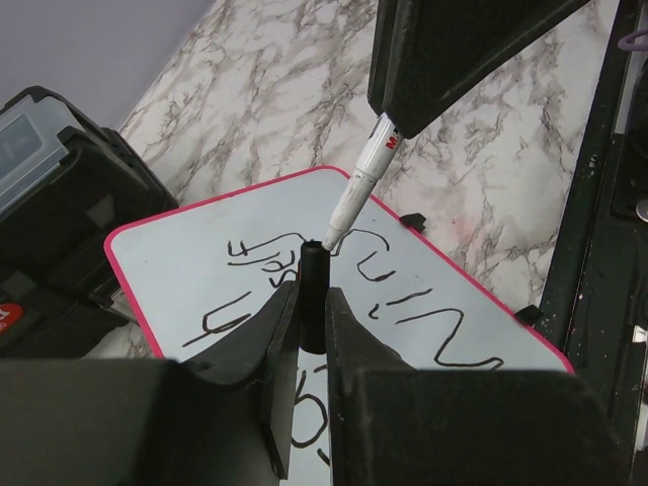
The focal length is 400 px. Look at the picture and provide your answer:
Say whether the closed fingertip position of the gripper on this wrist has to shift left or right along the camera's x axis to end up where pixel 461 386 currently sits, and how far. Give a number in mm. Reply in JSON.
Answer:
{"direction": "right", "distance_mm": 18}

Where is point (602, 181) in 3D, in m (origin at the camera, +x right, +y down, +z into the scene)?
(0.304, -0.073, 0.431)

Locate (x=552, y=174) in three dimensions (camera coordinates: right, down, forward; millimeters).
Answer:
(256, -83, 447)

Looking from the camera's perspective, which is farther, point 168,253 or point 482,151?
point 482,151

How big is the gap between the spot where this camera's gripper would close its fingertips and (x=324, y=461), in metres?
0.15

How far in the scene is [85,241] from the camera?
39.1 cm

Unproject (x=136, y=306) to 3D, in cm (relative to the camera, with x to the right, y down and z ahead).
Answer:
(-15.4, 4.7, 31.8)

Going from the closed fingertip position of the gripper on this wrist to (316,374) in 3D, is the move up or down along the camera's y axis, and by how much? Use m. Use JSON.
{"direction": "down", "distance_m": 0.075}

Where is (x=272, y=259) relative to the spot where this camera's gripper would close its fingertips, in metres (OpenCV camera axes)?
(-0.044, -0.008, 0.223)

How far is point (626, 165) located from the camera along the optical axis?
0.42 metres

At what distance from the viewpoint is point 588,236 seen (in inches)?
16.22

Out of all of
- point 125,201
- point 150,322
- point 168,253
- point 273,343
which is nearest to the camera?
point 273,343

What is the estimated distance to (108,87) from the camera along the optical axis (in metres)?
0.68

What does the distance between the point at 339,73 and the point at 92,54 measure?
15.98 inches

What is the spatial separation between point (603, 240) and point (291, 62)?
523 millimetres

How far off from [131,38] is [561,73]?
68.7 centimetres

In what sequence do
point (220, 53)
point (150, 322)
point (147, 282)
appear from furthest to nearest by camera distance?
point (220, 53)
point (147, 282)
point (150, 322)

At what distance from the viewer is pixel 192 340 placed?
0.30 m

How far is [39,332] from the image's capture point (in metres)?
0.40

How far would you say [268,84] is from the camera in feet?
2.12

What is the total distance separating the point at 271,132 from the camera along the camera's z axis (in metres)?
0.59

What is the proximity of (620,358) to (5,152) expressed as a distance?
0.61 meters

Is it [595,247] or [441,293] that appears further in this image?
[595,247]

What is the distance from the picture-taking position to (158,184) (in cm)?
44.6

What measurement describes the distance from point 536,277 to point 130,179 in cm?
42.5

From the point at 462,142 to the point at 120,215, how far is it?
402 mm

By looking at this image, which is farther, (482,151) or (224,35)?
(224,35)
